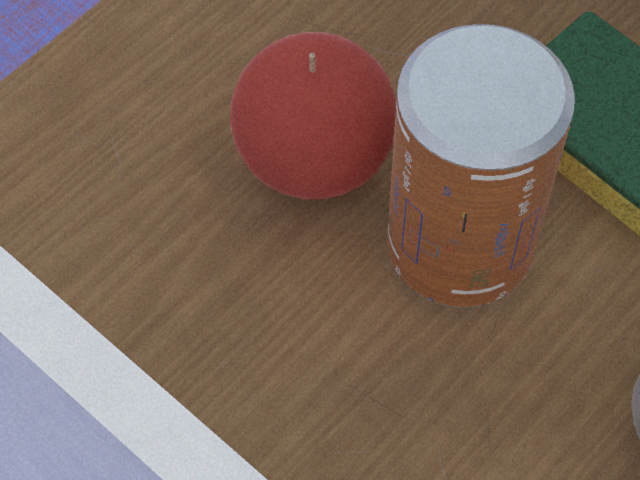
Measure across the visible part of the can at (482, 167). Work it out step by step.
Physical size ≈ 6.4 cm
Edge pixels: (394, 143), (552, 187)
Apparent size = √((552 − 394)² + (187 − 143)²) = 164 px
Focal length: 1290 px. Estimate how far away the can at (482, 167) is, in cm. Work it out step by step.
Distance = focal length × physical size ÷ apparent size = 1290 × 6.4 ÷ 164 = 50.3 cm
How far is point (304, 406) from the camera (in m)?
0.55
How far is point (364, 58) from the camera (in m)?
0.56
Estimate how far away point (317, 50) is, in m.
0.56
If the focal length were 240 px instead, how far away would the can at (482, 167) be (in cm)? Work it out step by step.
Distance = focal length × physical size ÷ apparent size = 240 × 6.4 ÷ 164 = 9.4 cm
